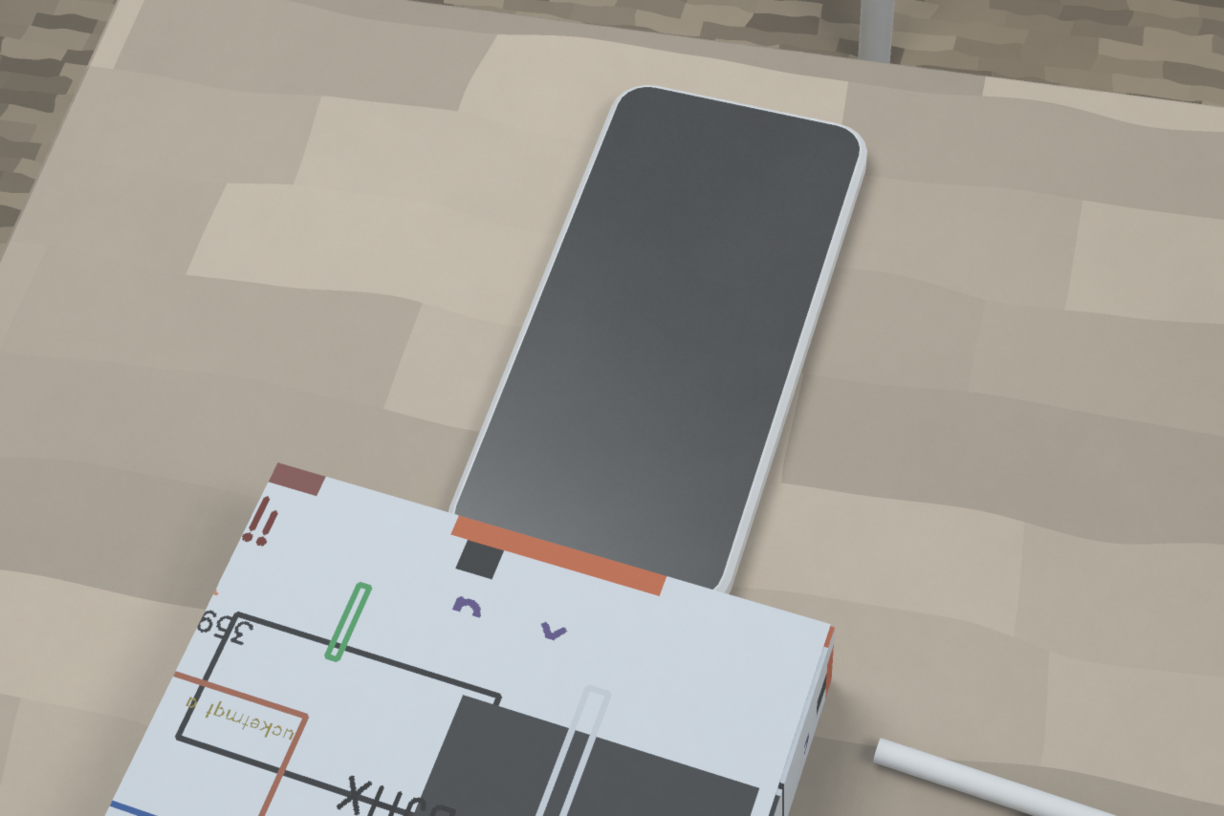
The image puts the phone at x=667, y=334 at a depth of 49.9 centimeters.
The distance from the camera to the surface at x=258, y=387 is 51.0 centimeters.
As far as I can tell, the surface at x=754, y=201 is 51.8 centimeters from the camera.
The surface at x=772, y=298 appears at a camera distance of 50.2 centimeters.
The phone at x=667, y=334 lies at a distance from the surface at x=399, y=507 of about 8.8 centimeters.
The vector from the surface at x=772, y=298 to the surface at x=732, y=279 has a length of 1.2 centimeters.
